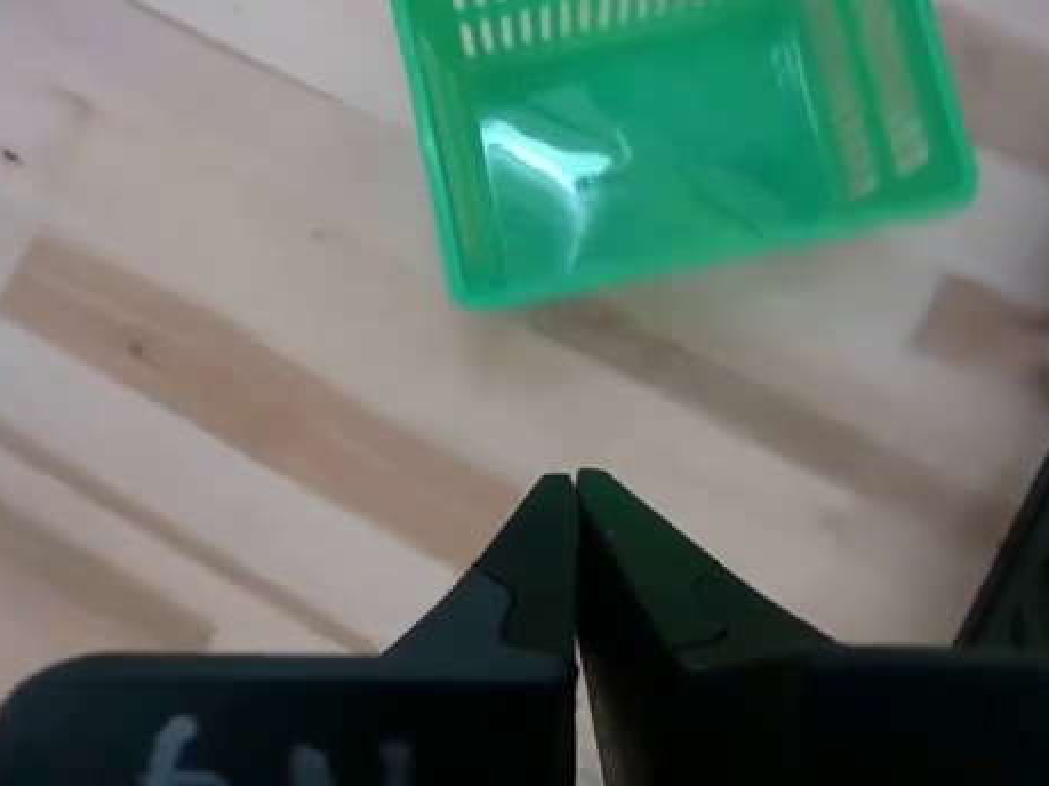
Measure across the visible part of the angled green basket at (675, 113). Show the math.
Real size ~ 14.7 cm
Edges: (420, 143), (941, 34)
Apparent size = sqrt((941 - 420)**2 + (143 - 34)**2) = 532 px
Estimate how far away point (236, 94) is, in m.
0.28
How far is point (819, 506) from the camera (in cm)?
25.7
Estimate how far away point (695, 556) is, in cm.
7.7
